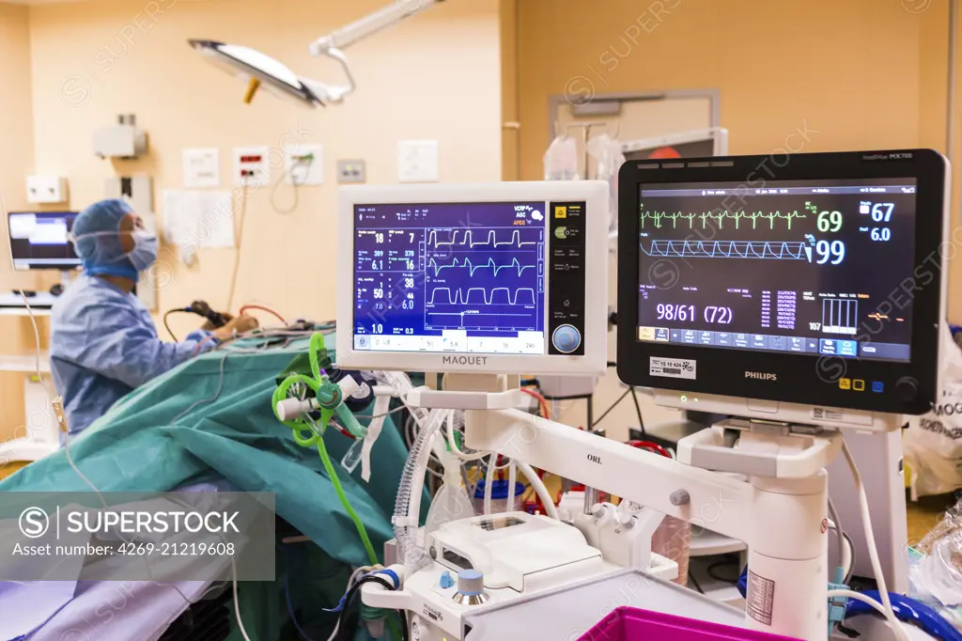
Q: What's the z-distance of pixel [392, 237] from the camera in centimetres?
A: About 151 cm.
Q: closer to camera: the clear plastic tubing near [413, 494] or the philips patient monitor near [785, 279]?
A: The philips patient monitor.
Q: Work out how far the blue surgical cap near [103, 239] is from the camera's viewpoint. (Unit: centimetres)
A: About 266 cm.
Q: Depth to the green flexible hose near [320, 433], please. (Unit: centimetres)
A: About 169 cm.
